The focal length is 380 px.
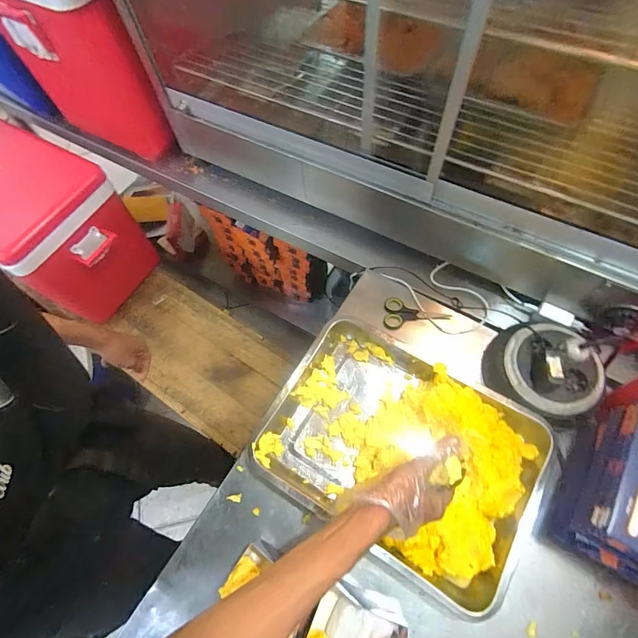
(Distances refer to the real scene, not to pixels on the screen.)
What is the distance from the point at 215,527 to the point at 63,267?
793mm

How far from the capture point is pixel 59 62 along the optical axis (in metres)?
0.759

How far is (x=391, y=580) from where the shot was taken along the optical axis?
51.9 centimetres

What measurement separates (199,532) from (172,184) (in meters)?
0.751

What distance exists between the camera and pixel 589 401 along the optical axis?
1.822 feet

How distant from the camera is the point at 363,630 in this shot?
46.7 cm

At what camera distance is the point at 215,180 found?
34.79 inches

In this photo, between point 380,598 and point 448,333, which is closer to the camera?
point 380,598

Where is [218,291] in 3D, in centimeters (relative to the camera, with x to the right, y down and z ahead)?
(-42.2, -11.6, 158.1)

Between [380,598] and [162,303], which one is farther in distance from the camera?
[162,303]

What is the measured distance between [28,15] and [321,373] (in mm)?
802

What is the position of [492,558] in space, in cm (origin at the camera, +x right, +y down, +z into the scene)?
(23.0, 31.7, 49.8)

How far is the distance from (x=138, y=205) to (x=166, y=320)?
797mm

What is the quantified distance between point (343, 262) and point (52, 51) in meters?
0.672

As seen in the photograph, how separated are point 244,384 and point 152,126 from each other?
0.665m

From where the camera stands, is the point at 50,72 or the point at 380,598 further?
the point at 50,72

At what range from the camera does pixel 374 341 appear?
64.6 centimetres

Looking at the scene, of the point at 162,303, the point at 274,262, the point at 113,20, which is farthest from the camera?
the point at 274,262

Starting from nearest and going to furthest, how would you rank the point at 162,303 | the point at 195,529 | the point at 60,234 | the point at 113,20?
the point at 195,529
the point at 113,20
the point at 60,234
the point at 162,303

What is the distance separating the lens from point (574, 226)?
531mm

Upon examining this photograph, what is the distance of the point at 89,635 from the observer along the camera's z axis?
55.1 centimetres

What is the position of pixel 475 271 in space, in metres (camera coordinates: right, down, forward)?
(0.285, -0.086, 0.684)

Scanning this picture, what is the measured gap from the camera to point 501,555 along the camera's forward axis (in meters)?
0.506
